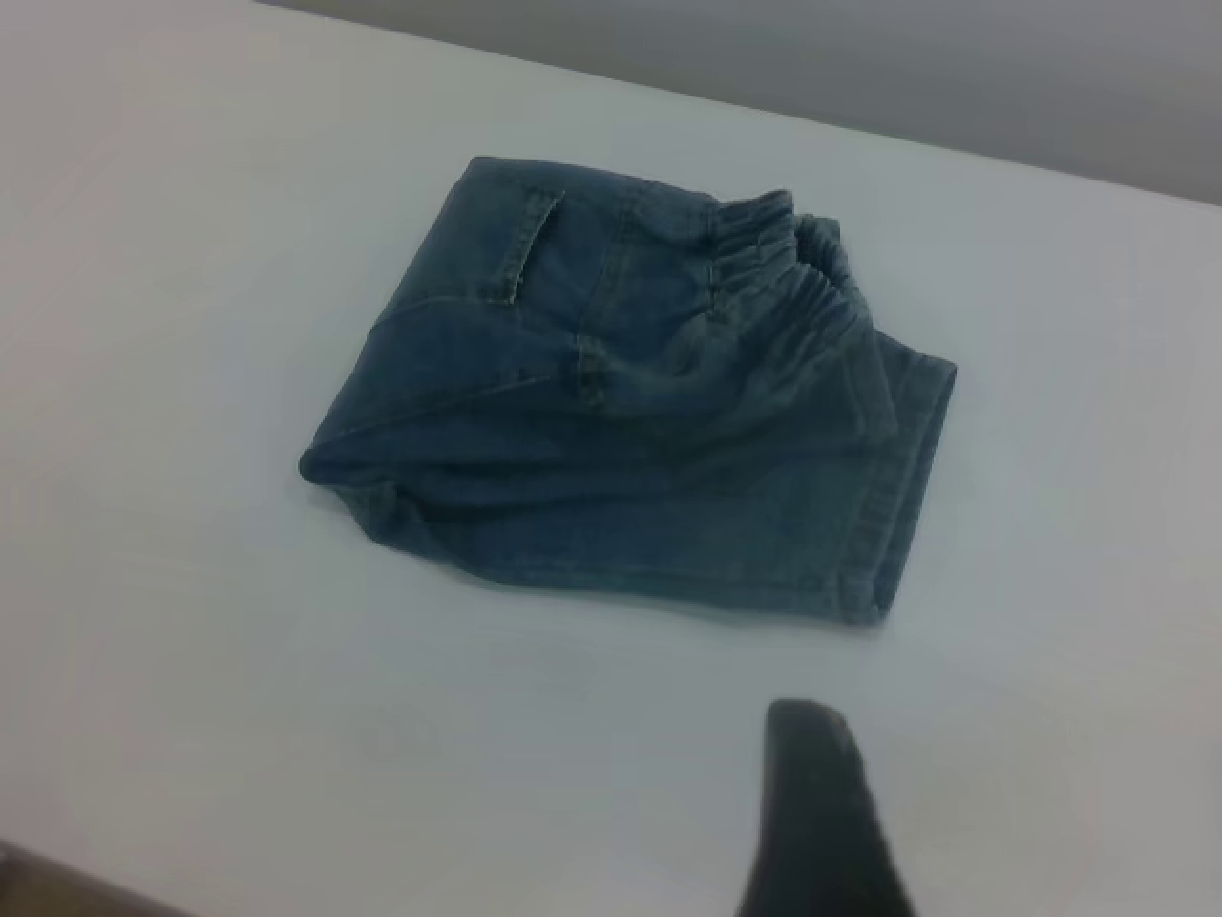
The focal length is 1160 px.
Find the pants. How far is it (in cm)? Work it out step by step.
Pixel: (631, 440)
Opposite edges: (361, 353), (941, 425)
Apparent size = sqrt((941 - 361)**2 + (425 - 353)**2) = 584 px
True size ~ 28.7 cm
Distance from the camera = focal length * true size / apparent size = 1160 * 28.7 / 584 = 57.0 cm
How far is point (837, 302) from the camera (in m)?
0.50
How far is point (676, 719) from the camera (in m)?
0.49
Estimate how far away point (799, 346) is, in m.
0.50
